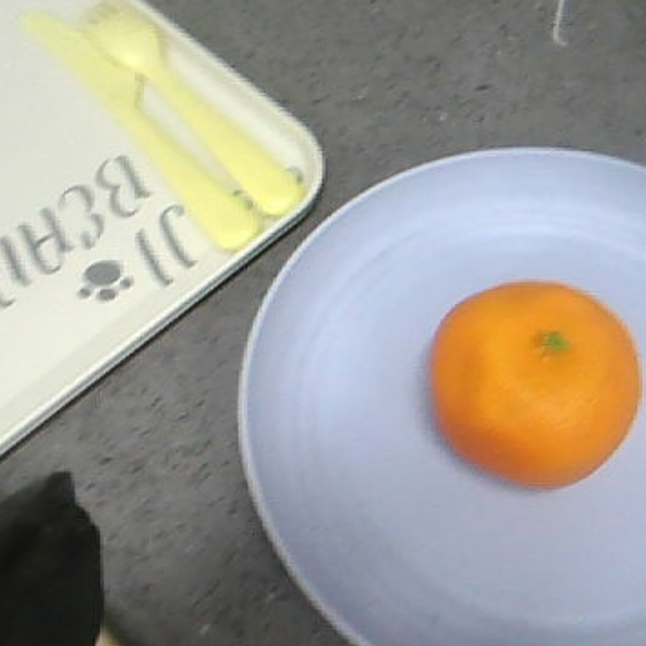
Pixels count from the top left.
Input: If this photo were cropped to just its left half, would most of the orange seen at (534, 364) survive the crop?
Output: no
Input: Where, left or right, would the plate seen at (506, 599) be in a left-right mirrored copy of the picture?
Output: left
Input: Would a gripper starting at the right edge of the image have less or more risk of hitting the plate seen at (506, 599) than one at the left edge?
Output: more
